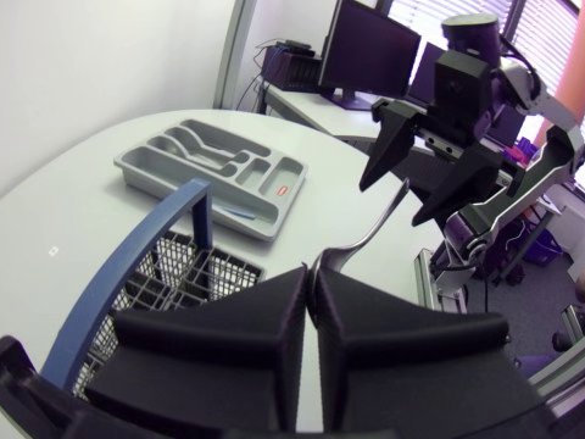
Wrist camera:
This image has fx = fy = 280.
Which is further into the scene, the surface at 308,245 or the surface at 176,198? The surface at 308,245.
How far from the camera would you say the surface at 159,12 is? 62.4 centimetres.
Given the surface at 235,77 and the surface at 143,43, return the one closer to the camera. The surface at 143,43.
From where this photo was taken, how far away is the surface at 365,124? 119.0 centimetres.
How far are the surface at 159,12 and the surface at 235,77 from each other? 37.5 centimetres.
